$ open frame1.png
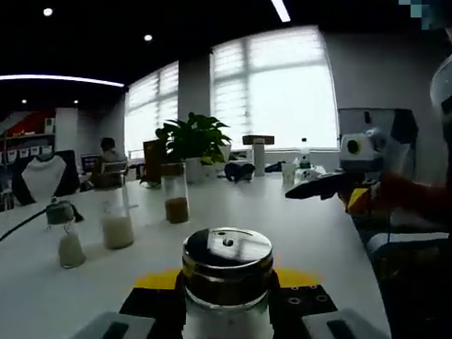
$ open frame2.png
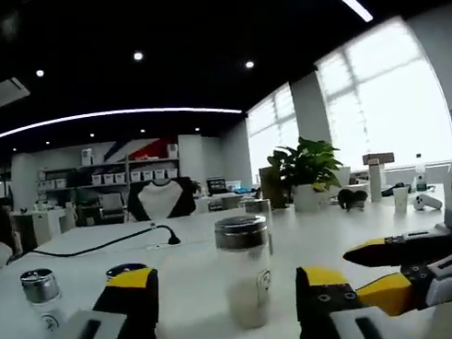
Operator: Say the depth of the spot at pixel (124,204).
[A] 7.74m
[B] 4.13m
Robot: B
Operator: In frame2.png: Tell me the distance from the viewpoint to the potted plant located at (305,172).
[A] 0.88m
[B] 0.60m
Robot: A
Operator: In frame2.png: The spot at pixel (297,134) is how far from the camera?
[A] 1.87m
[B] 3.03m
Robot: B
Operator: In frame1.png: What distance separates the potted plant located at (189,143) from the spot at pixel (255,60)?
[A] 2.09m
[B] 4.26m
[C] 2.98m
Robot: A
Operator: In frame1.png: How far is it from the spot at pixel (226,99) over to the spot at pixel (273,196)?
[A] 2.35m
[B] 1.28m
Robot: A
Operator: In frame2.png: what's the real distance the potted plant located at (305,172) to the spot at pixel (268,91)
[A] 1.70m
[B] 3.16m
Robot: B
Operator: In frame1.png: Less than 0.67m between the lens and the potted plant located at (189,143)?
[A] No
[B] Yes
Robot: A
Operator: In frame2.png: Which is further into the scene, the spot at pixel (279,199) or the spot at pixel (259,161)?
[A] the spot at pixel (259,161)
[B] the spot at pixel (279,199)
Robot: A
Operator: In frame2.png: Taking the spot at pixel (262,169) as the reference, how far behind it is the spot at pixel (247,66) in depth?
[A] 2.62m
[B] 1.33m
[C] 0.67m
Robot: B
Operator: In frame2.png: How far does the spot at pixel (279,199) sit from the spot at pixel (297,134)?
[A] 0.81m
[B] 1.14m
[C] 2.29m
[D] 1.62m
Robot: C
